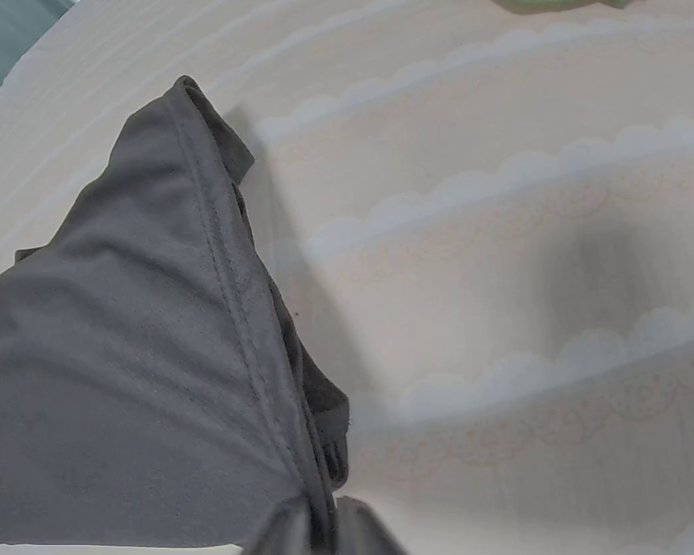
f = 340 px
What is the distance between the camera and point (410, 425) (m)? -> 0.115
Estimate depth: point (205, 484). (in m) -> 0.117
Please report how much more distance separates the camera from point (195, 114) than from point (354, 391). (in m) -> 0.022
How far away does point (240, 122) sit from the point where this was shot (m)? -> 0.197
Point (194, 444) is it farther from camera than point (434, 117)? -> nope
